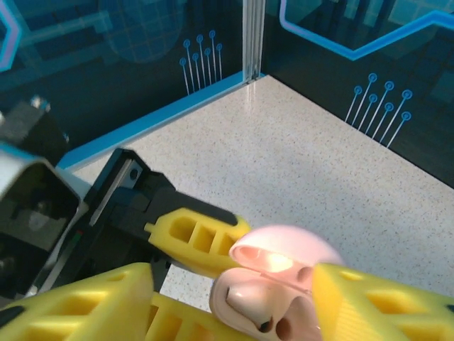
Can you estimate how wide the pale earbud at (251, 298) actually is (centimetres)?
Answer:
1.6 centimetres
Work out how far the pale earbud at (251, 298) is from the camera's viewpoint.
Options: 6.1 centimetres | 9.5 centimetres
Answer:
9.5 centimetres
